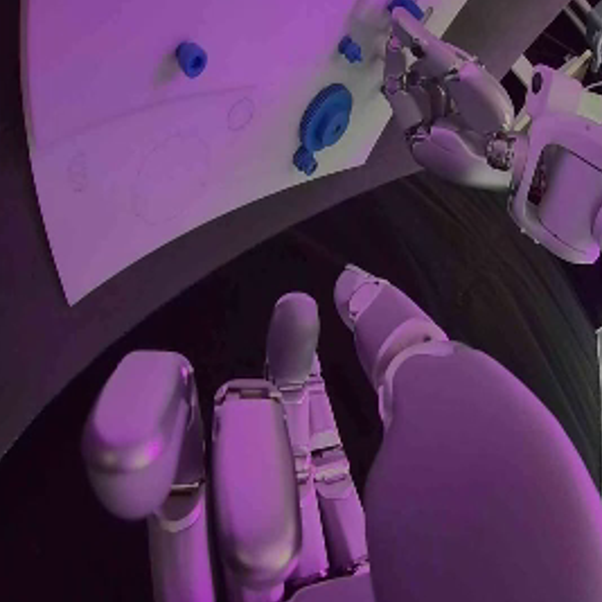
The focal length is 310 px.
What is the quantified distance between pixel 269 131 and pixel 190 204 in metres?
0.081

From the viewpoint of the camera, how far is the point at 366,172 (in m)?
0.498

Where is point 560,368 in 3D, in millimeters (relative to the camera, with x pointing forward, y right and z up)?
(1229, 1390, -224)

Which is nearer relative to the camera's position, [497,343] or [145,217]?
[145,217]

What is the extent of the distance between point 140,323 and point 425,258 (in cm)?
105.4

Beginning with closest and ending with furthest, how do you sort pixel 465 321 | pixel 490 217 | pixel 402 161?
pixel 402 161
pixel 465 321
pixel 490 217

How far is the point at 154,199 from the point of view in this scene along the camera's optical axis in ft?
0.712

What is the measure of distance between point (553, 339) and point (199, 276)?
1.821m

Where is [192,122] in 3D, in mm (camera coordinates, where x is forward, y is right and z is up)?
(199, -75, 97)

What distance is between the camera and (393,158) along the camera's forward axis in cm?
52.9

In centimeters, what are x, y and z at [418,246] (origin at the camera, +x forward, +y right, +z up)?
(114.4, 44.8, 18.4)

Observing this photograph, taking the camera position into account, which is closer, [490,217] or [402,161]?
[402,161]

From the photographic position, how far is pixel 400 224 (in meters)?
1.166

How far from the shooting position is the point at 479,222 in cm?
154.0

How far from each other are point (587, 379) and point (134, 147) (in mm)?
2284

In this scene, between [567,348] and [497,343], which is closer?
[497,343]

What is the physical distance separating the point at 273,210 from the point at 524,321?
4.738ft

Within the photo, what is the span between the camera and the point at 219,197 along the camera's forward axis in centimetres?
27.6

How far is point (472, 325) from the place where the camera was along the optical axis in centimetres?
105.6

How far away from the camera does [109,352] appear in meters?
0.280

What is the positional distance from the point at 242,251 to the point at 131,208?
193 mm

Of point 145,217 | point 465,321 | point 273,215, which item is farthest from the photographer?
point 465,321

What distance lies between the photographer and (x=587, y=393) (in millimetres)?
1267
